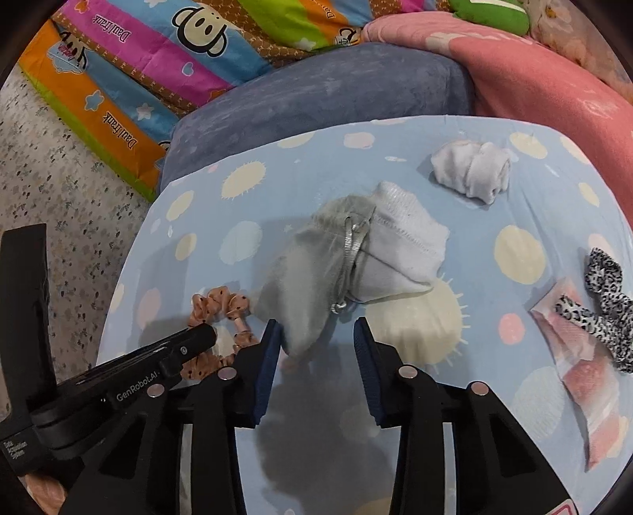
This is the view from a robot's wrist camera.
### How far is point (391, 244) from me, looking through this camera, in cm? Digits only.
12

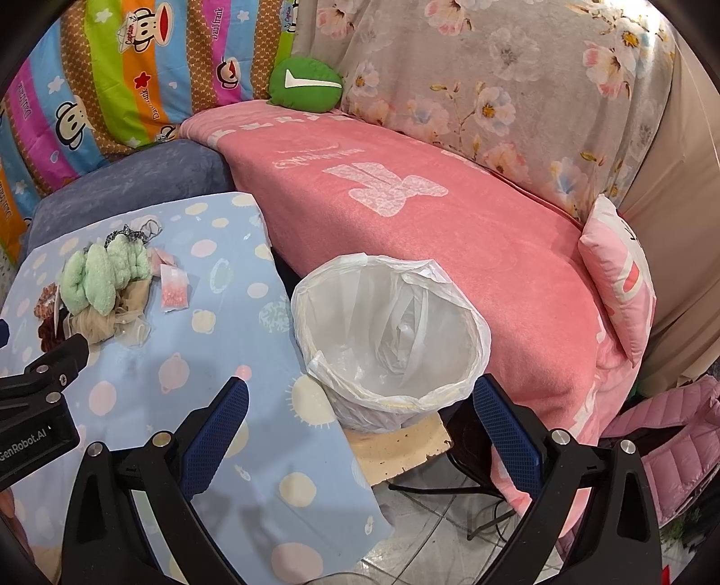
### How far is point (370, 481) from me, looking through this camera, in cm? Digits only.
43

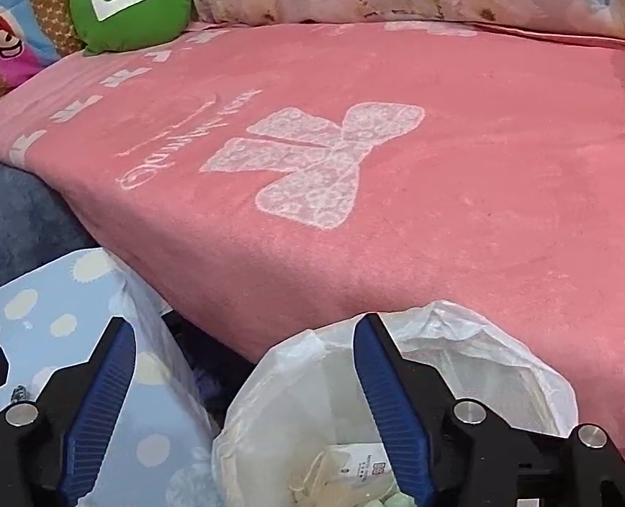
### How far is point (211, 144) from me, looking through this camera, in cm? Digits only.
58

